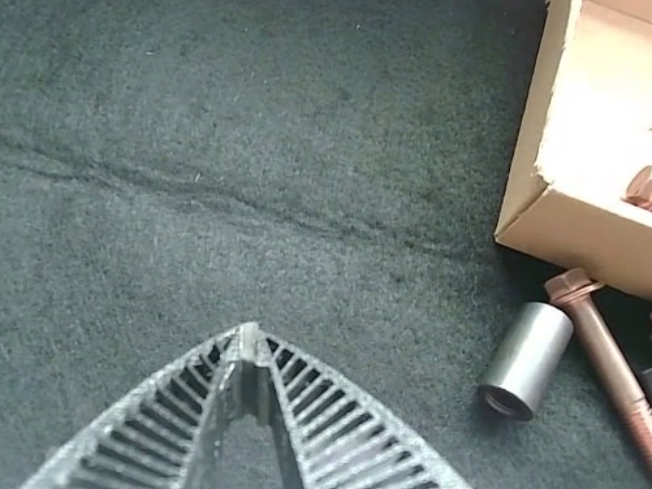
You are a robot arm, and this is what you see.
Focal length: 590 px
Camera-to-point (95, 333) range? Roughly is fine.
=> ~181 mm
Camera-to-point (558, 12) range? Roughly is fine.
=> ~252 mm
Camera-to-point (315, 81) range? Roughly is fine.
=> ~246 mm
Camera-to-point (486, 396) range? Roughly is fine.
=> ~188 mm
Camera-to-point (264, 295) range? Roughly is fine.
=> ~196 mm
Camera-to-point (155, 424) range? Roughly is fine.
=> ~94 mm
Find the depth of point (368, 350). Roughly is fine.
=> ~191 mm
dist point (264, 295) to point (368, 350)? Roughly is fine.
=> ~39 mm
